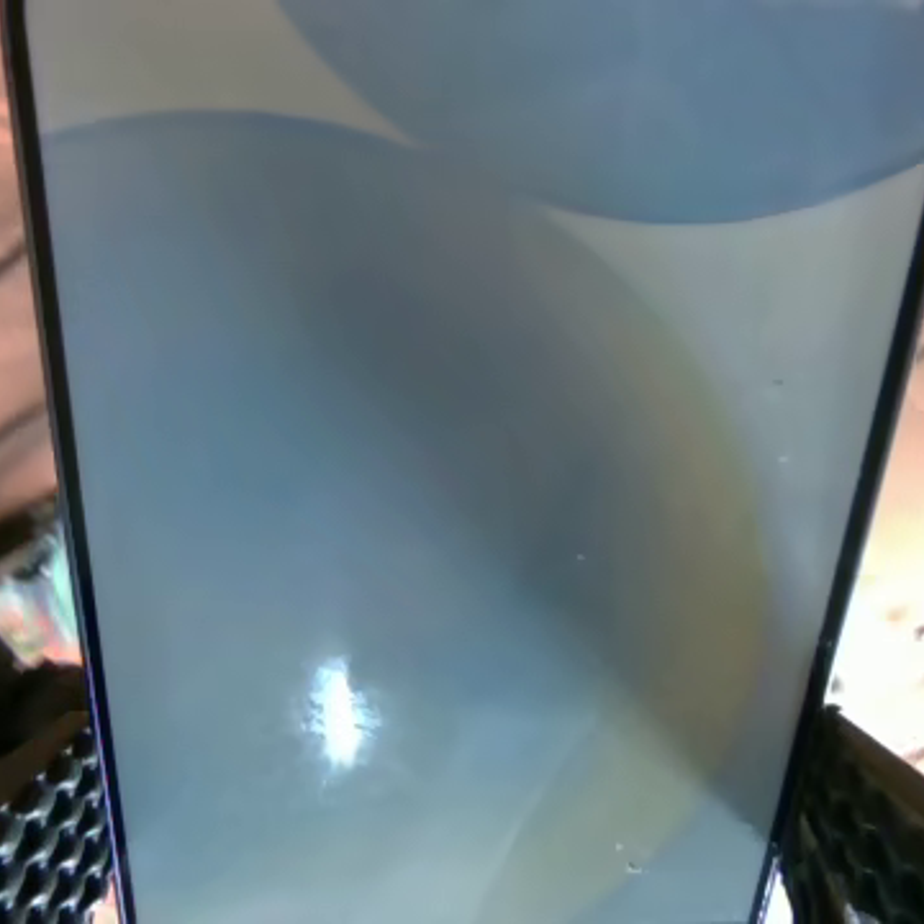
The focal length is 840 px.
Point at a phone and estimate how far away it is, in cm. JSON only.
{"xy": [483, 255], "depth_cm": 6.8}
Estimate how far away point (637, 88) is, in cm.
6.3
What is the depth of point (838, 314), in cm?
6.9
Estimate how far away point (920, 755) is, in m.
0.98
